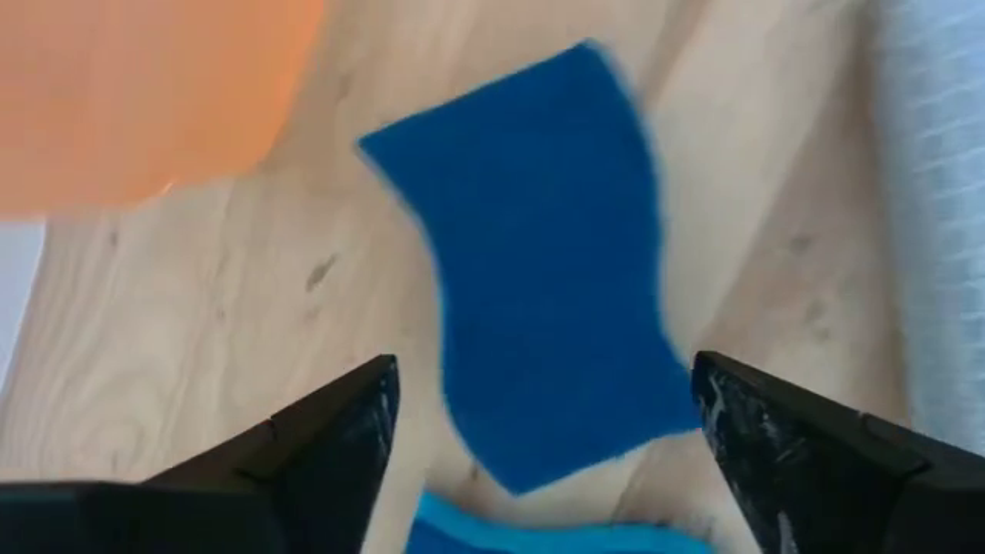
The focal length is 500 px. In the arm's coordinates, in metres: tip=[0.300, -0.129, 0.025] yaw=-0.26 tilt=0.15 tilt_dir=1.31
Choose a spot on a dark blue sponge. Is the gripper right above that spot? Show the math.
Dark blue sponge: at (548, 263)
Where the gripper would land: (531, 321)
Offset right in the image ~ 0.005 m
Offset up in the image ~ 0.018 m
Image right, in the arm's axes = (cos(yaw), sin(yaw)) = (cos(-0.26), sin(-0.26)) = (0.966, -0.257)
Image up, in the arm's axes = (-sin(yaw), cos(yaw)) = (0.257, 0.966)
Move = offset right * image right + offset up * image up = 0.005 * (0.966, -0.257) + 0.018 * (0.257, 0.966) = (0.009, 0.016) m
Target = tip + move = (0.300, -0.129) + (0.009, 0.016) = (0.309, -0.113) m
Length of the move = sqrt(0.009**2 + 0.016**2) = 0.018 m
Lined up (within 0.02 m)? 0.018 < 0.02, so yes
